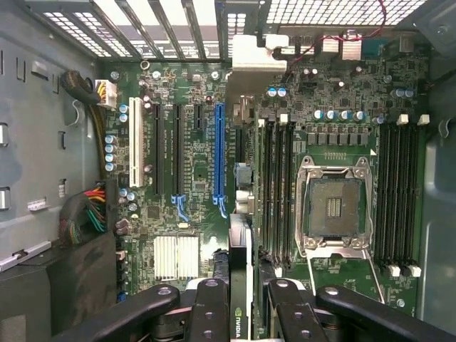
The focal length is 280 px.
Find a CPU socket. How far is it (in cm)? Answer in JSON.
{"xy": [333, 206], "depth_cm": 28.1}
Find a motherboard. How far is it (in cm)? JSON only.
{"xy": [342, 92], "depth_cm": 27.6}
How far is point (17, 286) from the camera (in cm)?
15.8
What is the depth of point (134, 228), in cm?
28.6
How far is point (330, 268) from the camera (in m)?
0.287
